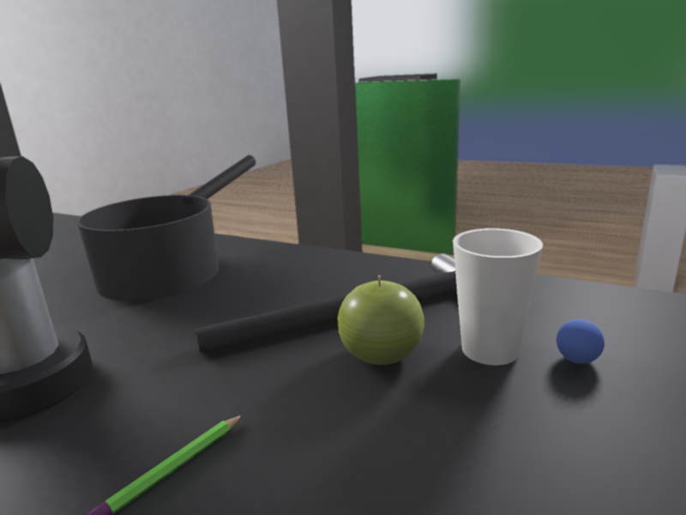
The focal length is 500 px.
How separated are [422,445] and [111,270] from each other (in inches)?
17.47

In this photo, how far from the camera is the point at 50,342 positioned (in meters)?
0.454

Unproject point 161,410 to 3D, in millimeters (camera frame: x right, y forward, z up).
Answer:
(-154, 427, -130)

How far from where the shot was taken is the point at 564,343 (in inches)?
17.62

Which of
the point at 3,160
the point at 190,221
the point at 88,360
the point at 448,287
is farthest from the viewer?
the point at 190,221

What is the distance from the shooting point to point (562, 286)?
0.610 metres

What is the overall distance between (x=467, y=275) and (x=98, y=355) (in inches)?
14.92

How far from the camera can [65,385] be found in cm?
44.5

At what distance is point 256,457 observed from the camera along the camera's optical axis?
1.216ft

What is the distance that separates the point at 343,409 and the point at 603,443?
0.196m

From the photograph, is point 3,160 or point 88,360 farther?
point 88,360

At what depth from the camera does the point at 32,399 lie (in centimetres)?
42.5

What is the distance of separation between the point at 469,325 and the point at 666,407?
163 millimetres

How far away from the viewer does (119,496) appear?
0.331 metres

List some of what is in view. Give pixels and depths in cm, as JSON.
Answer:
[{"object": "cup", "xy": [495, 291], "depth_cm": 42.9}, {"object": "ball", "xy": [580, 341], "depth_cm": 43.9}, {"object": "pencil", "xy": [163, 469], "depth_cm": 35.3}, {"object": "pot", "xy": [155, 248], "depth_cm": 61.5}]

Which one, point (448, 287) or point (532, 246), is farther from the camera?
point (448, 287)

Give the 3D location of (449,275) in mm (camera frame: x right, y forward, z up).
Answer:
(127, 598, -22)

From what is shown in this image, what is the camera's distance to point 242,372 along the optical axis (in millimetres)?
475
